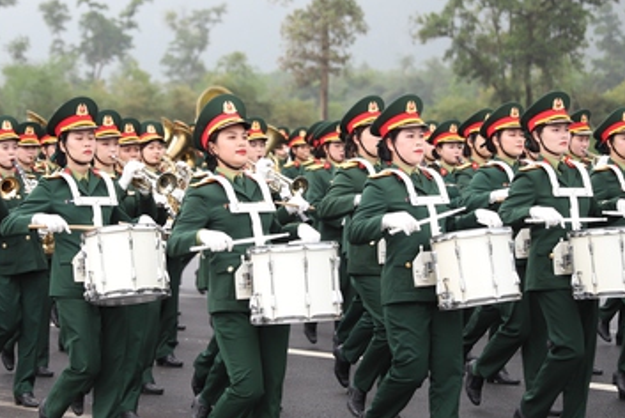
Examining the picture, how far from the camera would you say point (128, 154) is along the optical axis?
13262mm

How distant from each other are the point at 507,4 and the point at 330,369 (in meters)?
34.6

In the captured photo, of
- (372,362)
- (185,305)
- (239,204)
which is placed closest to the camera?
(239,204)

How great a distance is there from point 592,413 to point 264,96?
63.9 m

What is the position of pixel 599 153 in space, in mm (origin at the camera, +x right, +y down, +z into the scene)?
(3016, -587, 13466)

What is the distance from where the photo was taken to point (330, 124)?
15.8m

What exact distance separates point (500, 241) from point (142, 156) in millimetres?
6320

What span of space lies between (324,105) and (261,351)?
35.1 metres

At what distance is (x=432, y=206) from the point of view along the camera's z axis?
26.2ft

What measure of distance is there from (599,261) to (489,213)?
2.55 feet

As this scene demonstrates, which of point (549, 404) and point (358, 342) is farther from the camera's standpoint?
point (358, 342)

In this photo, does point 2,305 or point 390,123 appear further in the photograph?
point 2,305

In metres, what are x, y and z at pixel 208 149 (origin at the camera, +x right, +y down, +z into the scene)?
(-0.65, -0.37, 7.89)

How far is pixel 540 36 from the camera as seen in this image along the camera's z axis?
45.4 m

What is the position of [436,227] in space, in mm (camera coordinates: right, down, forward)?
(766, 114, 7917)

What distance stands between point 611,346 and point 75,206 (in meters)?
7.41

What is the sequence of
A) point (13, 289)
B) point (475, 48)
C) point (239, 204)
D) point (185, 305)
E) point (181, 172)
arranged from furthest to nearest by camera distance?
point (475, 48), point (185, 305), point (181, 172), point (13, 289), point (239, 204)

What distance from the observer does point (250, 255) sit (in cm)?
719

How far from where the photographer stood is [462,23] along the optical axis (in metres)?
46.9

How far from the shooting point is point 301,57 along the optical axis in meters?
43.9

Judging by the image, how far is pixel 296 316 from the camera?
7.04 m

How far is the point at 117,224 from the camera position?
27.5ft
